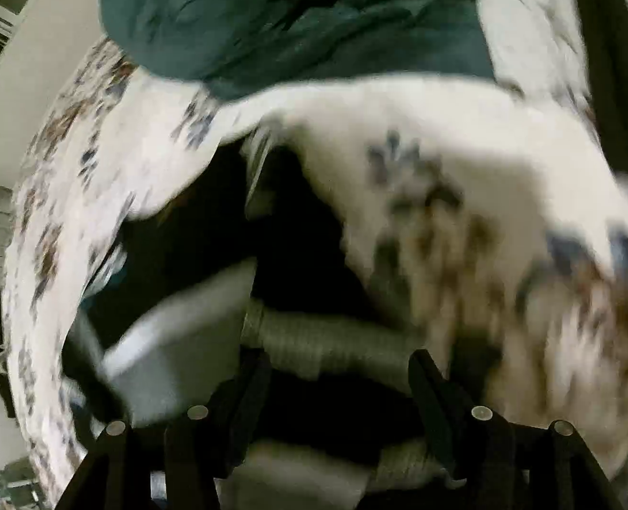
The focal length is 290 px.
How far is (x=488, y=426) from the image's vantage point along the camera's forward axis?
56mm

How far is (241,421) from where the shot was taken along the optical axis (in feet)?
0.234

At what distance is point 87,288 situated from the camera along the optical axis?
0.315m

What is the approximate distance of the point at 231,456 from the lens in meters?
0.061

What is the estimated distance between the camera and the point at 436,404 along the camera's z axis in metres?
0.071

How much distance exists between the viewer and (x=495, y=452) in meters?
0.046

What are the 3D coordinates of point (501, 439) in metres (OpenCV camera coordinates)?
(0.045, 0.044, 0.050)

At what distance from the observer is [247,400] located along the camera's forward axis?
0.079 metres

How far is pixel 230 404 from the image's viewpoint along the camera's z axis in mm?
73

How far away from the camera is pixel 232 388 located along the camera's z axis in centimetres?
8.1

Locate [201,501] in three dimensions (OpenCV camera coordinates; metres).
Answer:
(-0.023, 0.046, 0.039)

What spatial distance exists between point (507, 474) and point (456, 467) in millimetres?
16

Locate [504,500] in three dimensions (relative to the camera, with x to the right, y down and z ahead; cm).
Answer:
(3.6, 4.7, 3.2)
